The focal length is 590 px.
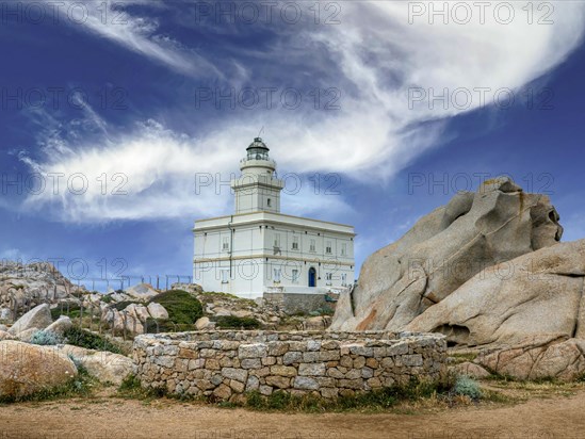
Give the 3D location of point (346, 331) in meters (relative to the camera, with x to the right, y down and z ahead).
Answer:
(1.69, 3.50, 18.22)

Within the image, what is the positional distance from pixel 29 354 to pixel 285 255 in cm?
4804

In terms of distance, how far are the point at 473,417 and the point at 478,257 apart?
46.5 feet

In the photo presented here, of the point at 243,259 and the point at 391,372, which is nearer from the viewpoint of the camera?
the point at 391,372

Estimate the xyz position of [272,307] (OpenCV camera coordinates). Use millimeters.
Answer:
(-1925, 8380, 55870)

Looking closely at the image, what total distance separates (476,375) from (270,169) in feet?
174

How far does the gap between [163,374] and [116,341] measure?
1206cm

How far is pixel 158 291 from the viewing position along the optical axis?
54902 mm

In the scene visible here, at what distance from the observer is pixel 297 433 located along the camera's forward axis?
10242 millimetres

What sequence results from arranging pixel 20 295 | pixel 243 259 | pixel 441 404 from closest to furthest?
pixel 441 404
pixel 20 295
pixel 243 259

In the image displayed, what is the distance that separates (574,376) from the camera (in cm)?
1600

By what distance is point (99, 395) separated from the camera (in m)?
14.0

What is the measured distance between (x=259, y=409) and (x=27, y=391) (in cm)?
563

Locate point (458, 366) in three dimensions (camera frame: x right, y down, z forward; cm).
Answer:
(484, 426, 1699)

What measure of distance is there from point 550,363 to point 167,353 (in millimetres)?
10445

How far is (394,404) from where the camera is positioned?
40.4ft

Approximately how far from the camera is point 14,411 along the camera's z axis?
1243 cm

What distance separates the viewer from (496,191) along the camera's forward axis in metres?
26.5

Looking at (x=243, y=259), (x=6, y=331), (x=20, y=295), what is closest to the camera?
(x=6, y=331)

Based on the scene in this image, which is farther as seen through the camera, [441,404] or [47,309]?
[47,309]

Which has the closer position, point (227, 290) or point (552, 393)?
point (552, 393)

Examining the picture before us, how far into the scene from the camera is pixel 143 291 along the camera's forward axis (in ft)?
174

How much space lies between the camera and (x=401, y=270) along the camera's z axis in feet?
88.8
